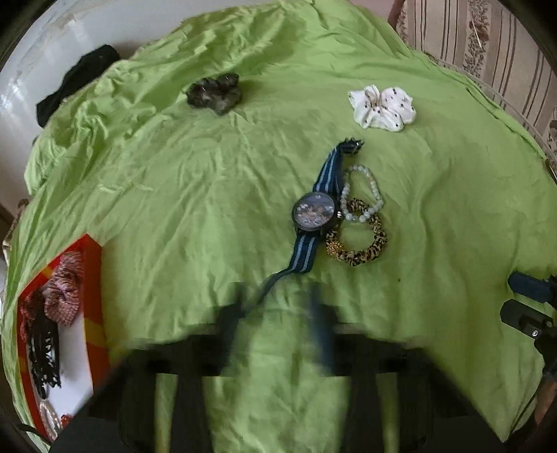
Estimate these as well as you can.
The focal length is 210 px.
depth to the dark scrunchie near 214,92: 27 cm
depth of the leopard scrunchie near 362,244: 15 cm
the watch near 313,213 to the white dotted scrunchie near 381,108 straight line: 17 cm
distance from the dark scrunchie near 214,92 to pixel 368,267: 32 cm
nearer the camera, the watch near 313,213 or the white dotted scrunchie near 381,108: The watch
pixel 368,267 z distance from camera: 14 cm
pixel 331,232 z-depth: 16 cm
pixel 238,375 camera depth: 12 cm
